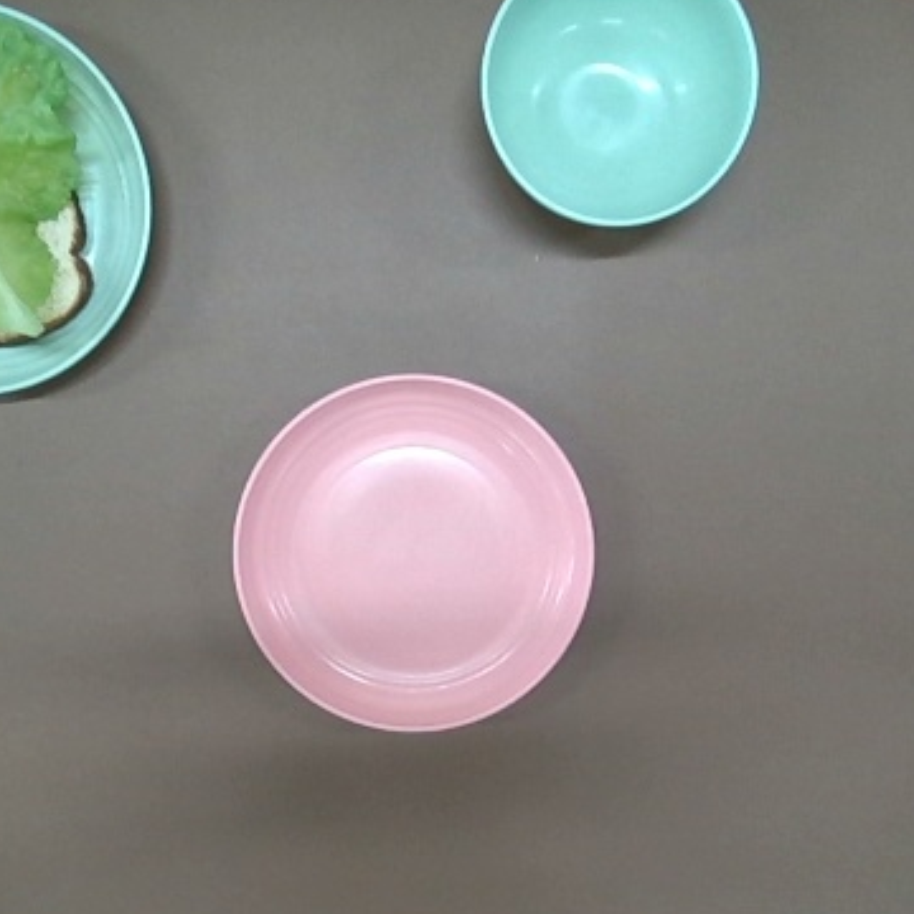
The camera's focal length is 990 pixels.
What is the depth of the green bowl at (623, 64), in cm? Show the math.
Physical span ~ 13.4 cm
Edges: (483, 93), (755, 93)
Span in pixels = 755 - 483 = 272 px
Distance from the camera = focal length * physical span / span in pixels = 990 * 13.4 / 272 = 48.8 cm
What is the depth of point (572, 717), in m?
0.579
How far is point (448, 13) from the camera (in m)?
0.517
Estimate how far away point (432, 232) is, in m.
0.535
